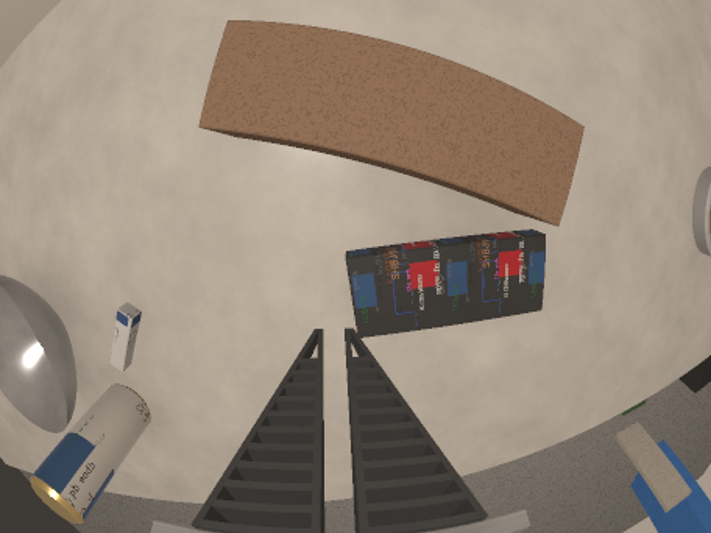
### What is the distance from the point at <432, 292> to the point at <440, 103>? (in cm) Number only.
10.4

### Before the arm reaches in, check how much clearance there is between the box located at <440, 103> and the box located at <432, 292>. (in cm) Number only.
1.2

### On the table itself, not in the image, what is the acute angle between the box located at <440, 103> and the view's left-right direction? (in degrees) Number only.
15

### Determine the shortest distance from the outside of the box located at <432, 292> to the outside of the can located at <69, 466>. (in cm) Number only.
21.1

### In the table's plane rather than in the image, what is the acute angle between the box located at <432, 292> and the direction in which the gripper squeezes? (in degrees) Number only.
8

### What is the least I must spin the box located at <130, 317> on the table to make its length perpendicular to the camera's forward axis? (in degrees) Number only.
59

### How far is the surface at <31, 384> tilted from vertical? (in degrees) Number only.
40

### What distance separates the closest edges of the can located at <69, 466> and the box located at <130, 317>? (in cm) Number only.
2.8

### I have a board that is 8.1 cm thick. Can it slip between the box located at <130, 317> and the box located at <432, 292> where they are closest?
yes

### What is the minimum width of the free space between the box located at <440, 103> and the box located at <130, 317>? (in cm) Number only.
14.8

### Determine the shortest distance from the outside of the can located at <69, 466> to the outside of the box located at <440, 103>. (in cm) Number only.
23.5

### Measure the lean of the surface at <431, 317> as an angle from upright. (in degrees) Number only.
90

